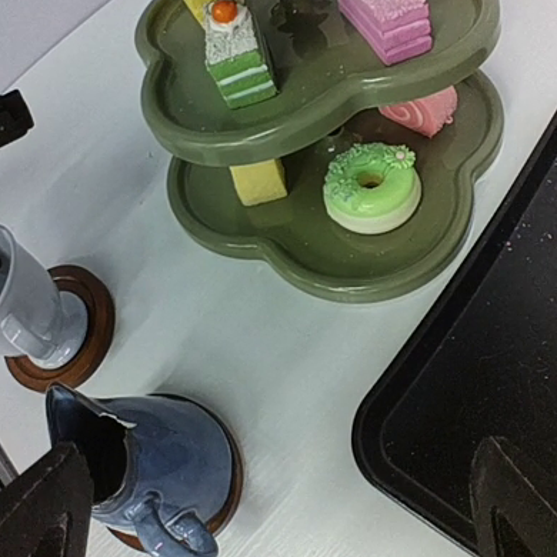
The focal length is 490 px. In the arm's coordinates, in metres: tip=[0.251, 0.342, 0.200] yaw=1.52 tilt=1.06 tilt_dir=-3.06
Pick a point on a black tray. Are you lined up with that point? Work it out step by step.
Black tray: at (543, 352)
Going straight down, the gripper lands at: (361, 496)
Offset right in the image ≈ 0.123 m
Offset up in the image ≈ 0.075 m
Image right, in the arm's axes = (cos(yaw), sin(yaw)) = (cos(1.52), sin(1.52)) = (0.051, 0.999)
Image up, in the arm's axes = (-sin(yaw), cos(yaw)) = (-0.999, 0.051)
Move = offset right × image right + offset up × image up = 0.123 × (0.051, 0.999) + 0.075 × (-0.999, 0.051) = (-0.069, 0.127) m
Target = tip + move = (0.251, 0.342) + (-0.069, 0.127) = (0.182, 0.469) m
Distance to move = √((-0.069)² + 0.127²) = 0.145 m
Lined up (within 0.02 m)? 0.145 ≥ 0.02, so no
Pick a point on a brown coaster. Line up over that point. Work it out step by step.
Brown coaster: at (70, 277)
Going straight down, the gripper lands at: (361, 496)
Offset right in the image ≈ -0.223 m
Offset up in the image ≈ 0.168 m
Image right, in the arm's axes = (cos(yaw), sin(yaw)) = (cos(1.52), sin(1.52)) = (0.051, 0.999)
Image up, in the arm's axes = (-sin(yaw), cos(yaw)) = (-0.999, 0.051)
Move = offset right × image right + offset up × image up = -0.223 × (0.051, 0.999) + 0.168 × (-0.999, 0.051) = (-0.179, -0.214) m
Target = tip + move = (0.251, 0.342) + (-0.179, -0.214) = (0.072, 0.128) m
Distance to move = √((-0.179)² + (-0.214)²) = 0.279 m
Lined up before moving (within 0.02 m)? 0.279 ≥ 0.02, so no
